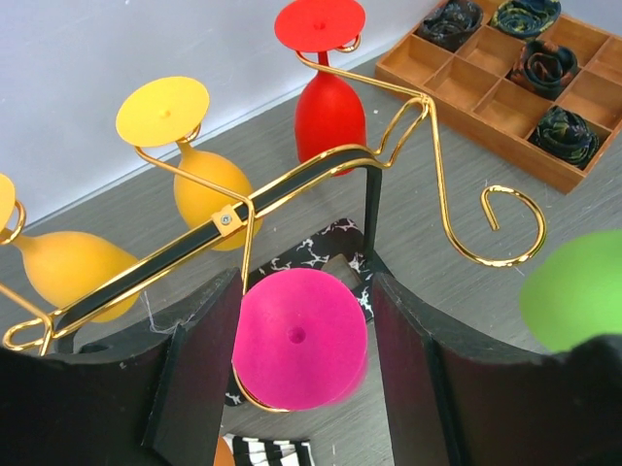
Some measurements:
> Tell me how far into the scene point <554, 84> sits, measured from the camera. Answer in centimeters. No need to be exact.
53 centimeters
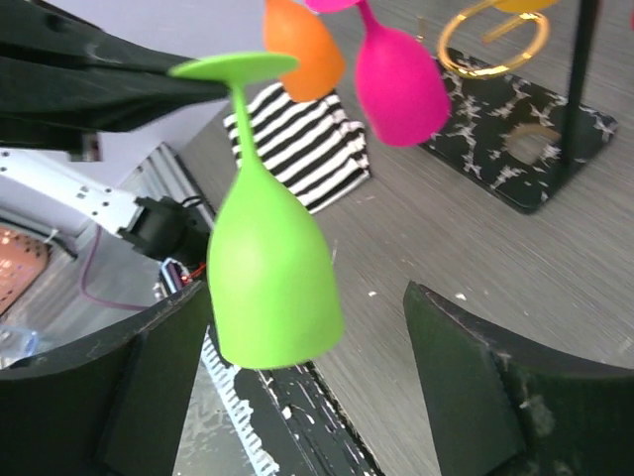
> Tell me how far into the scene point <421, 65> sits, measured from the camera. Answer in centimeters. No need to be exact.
34 centimeters
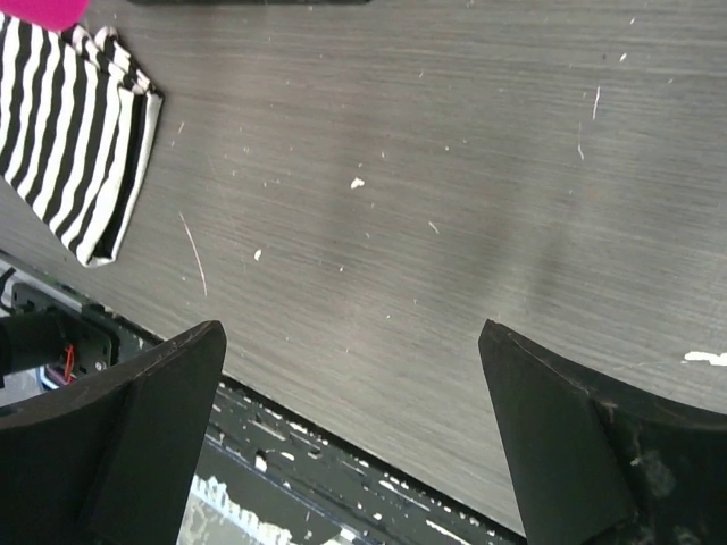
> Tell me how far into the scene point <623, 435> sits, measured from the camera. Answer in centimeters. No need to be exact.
7 centimeters
